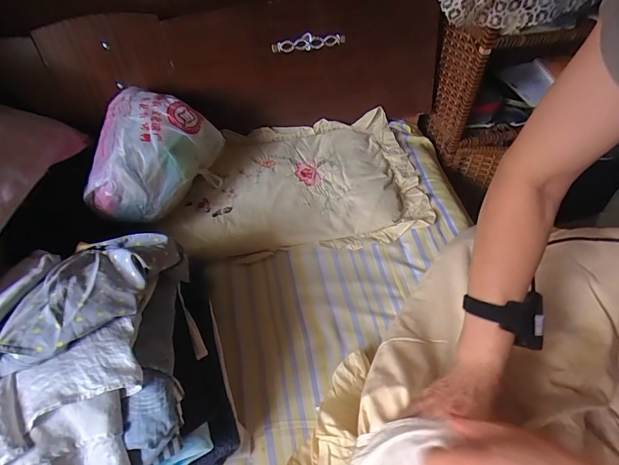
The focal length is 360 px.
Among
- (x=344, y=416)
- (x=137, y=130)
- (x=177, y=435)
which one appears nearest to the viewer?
(x=177, y=435)

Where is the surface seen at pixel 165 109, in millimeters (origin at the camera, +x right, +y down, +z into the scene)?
(-272, -232, 687)

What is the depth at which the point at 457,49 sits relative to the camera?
822mm

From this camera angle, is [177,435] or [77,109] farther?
[77,109]

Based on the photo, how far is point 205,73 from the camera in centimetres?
85.6

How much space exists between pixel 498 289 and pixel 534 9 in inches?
20.50

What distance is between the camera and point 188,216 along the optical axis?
2.564 feet

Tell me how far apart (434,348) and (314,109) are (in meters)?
0.738

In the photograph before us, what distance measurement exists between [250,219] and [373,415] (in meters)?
0.460

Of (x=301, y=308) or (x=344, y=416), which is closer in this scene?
(x=344, y=416)

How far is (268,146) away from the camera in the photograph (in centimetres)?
89.9

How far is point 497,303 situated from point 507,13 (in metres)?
0.534

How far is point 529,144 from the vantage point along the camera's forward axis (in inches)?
14.98

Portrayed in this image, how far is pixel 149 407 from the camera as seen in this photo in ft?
1.332

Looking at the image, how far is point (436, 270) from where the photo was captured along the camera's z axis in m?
0.644

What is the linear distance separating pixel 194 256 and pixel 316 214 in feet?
0.885

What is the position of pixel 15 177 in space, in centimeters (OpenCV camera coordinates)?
(-47.5, -8.9, 58.9)

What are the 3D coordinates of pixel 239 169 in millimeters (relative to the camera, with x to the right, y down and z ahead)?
(-163, -147, 847)

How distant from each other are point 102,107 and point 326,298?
677mm

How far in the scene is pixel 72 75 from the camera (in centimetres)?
77.4

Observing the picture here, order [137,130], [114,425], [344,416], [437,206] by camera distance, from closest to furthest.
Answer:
1. [114,425]
2. [344,416]
3. [137,130]
4. [437,206]

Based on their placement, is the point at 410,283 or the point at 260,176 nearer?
the point at 410,283

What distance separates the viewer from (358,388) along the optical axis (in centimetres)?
57.3
